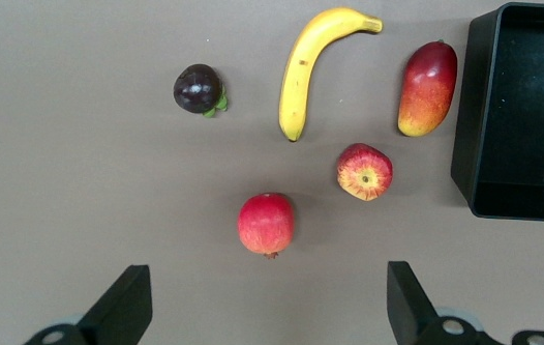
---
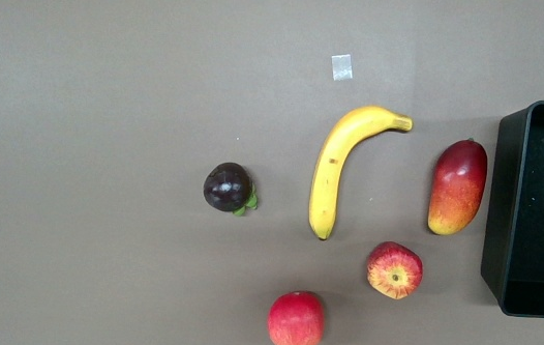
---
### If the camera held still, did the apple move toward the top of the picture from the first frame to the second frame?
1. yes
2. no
2.

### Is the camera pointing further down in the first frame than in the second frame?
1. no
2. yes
2.

